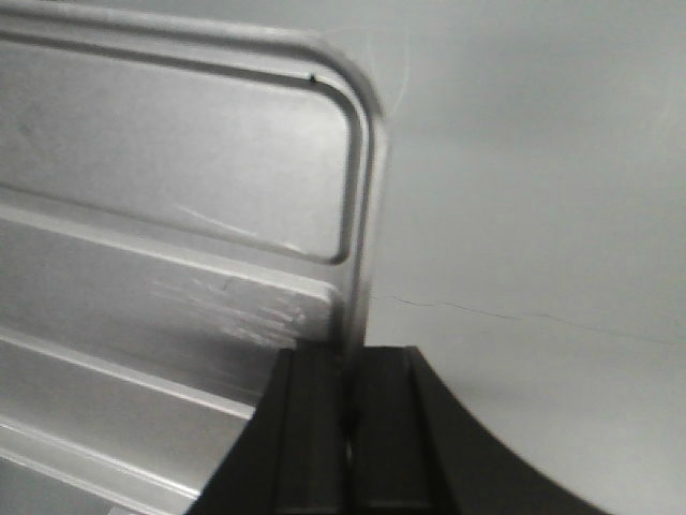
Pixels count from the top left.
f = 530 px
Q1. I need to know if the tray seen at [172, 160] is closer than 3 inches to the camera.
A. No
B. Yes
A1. A

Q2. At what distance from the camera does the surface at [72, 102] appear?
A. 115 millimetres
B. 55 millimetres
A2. A

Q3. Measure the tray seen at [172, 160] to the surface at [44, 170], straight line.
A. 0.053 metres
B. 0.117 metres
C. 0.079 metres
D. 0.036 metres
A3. D

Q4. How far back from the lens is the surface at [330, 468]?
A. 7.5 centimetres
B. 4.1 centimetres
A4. A

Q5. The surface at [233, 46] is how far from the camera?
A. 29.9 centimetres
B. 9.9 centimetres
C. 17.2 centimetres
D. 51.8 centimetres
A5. B

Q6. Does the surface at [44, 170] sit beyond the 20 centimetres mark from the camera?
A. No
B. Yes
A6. A

